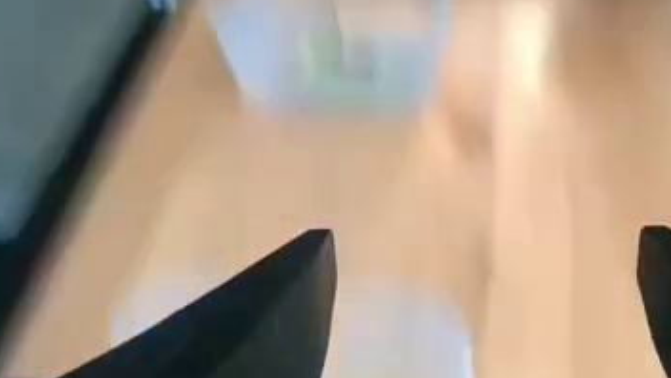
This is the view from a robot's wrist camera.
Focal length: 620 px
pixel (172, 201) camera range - 15 in
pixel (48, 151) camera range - 15 in
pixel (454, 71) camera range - 16 in
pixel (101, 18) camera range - 18 in
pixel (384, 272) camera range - 13 in
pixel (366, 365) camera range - 12 in
